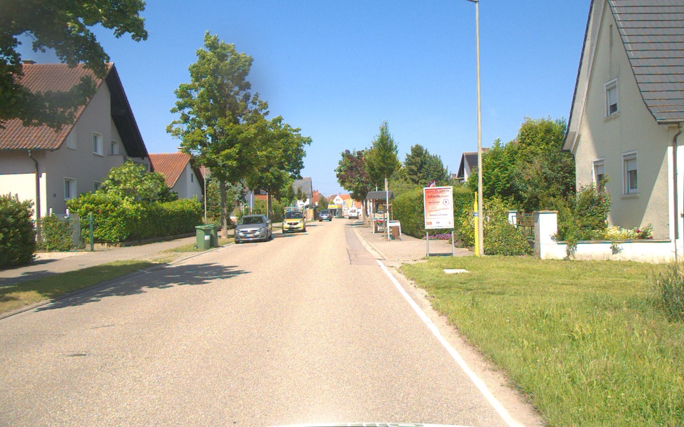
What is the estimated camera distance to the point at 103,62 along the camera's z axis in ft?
43.6

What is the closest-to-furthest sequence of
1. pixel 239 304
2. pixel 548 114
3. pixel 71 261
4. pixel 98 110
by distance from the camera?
pixel 239 304 < pixel 71 261 < pixel 548 114 < pixel 98 110

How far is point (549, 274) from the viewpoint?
13.3 metres

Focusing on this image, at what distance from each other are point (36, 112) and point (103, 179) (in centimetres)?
2423

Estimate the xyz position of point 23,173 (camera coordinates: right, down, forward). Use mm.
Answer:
(-15511, -1658, 27509)

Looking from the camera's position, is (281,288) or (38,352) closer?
(38,352)

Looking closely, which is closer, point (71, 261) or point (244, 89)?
point (71, 261)

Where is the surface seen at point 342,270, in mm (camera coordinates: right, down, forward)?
(-127, 1517, 15163)

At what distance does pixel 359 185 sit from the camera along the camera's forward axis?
5901 centimetres

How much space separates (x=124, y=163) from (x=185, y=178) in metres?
18.5

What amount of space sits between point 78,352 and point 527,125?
93.3 ft

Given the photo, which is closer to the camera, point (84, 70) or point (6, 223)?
point (84, 70)

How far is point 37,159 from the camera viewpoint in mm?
27474

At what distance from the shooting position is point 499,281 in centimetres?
1200

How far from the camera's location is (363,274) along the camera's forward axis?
561 inches

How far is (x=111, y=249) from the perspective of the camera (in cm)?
2673

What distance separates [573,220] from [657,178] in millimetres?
2990

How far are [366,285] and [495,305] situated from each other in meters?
4.23

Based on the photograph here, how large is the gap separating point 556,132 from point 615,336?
2555 cm

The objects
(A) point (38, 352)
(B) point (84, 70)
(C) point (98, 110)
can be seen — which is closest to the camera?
(A) point (38, 352)

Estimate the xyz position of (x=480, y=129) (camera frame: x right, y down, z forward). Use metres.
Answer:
(4.36, -2.52, 18.89)

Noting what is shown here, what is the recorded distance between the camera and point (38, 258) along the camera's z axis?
71.3 feet

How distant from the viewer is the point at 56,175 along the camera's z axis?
28451 millimetres
